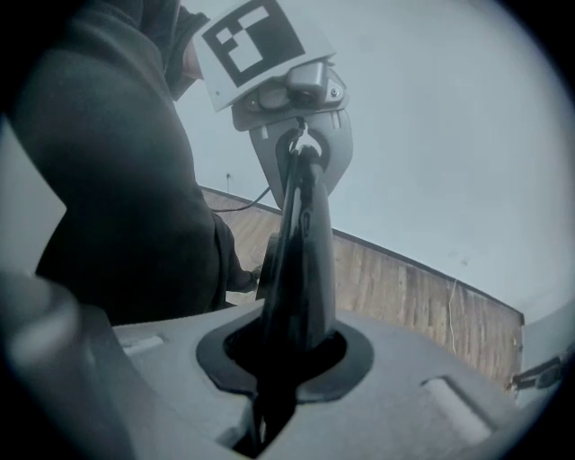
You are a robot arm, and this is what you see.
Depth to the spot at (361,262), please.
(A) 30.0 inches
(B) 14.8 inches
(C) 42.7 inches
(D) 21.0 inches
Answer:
C
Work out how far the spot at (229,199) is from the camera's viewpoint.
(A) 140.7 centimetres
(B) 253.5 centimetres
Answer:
A
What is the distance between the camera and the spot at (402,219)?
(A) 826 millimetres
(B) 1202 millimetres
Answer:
A
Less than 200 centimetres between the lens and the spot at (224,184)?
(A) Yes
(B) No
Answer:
A
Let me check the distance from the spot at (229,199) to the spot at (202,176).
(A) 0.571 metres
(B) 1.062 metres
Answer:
A
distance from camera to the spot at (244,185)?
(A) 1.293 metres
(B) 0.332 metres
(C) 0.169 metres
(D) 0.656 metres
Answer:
A
